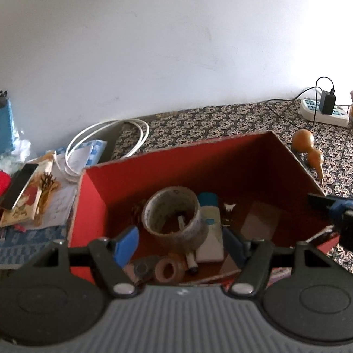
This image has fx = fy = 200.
Euclidean distance the marker at <191, 261> to the red cardboard box at <178, 166>: 13.8 cm.
camera proximity the surface at <196, 49> vs the marker at <191, 261>: The marker at <191, 261>.
measured depth of the blue cap at <208, 199>: 33.1 cm.
the phone at <19, 187> / the small tape roll at <169, 269> distance: 46.3 cm.
the small tape roll at <169, 269> camera distance: 26.6 cm.
the phone at <19, 187> vs the red cardboard box at <178, 166> farther: The phone.
farther one between the large brown tape roll at <175, 214> and the surface at <197, 86>: The surface at <197, 86>.
depth at the surface at <43, 234>: 36.4 cm.
